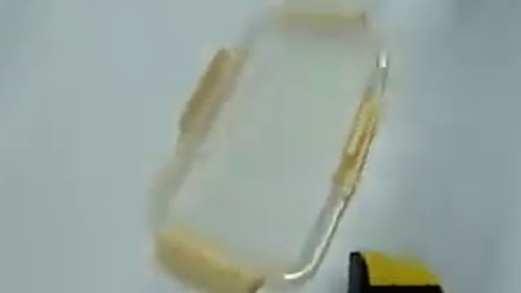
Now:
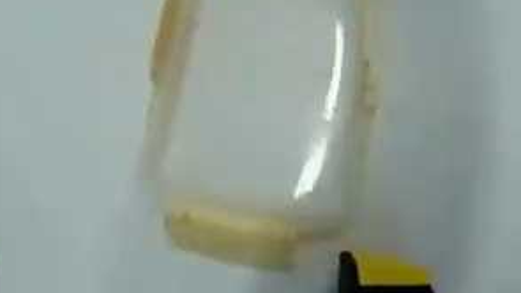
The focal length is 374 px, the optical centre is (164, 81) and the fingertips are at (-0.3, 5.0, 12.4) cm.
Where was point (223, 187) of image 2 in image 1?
[214, 229]
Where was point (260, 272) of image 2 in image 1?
out of view
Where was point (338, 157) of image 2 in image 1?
[311, 225]
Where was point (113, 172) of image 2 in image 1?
[127, 197]
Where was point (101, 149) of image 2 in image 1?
[123, 175]
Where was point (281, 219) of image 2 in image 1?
[252, 265]
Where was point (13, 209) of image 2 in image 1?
[27, 210]
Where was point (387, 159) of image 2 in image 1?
[353, 237]
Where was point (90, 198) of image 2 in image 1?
[101, 214]
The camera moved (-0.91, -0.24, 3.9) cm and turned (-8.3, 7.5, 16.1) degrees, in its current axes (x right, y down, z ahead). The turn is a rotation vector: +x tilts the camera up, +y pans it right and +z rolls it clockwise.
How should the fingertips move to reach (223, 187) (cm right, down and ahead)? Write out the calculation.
In image 1: (214, 229)
Lens distortion: too large to triangulate
Depth ≈ 17.4 cm
Right of the camera ≈ 2.9 cm
Down from the camera ≈ 5.2 cm
Offset = (right, down, depth) − fingertips = (2.9, 5.2, 17.4) − (-0.3, 5.0, 12.4) = (3.2, 0.2, 5.0) cm
Would the fingertips close on that exact spot? no
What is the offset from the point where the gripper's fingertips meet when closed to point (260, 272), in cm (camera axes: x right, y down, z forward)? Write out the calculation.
In image 1: out of view, so can't triangulate
Depth ≈ 15.2 cm
Right of the camera ≈ 4.4 cm
Down from the camera ≈ 8.8 cm
Offset = (right, down, depth) − fingertips = (4.4, 8.8, 15.2) − (-0.3, 5.0, 12.4) = (4.7, 3.8, 2.8) cm
Would the fingertips close on that exact spot? no
